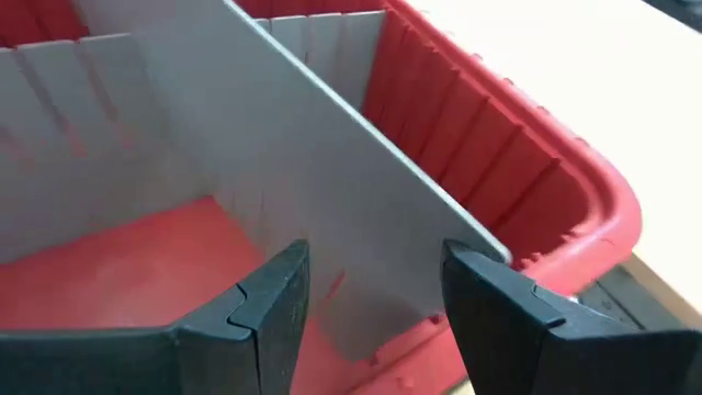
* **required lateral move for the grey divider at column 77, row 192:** left
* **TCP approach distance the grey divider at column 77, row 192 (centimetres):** 14.9
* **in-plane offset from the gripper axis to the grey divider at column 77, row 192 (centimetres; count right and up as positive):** -21.1, -3.4
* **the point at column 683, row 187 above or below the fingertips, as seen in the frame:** above
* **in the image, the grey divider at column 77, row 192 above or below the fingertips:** above
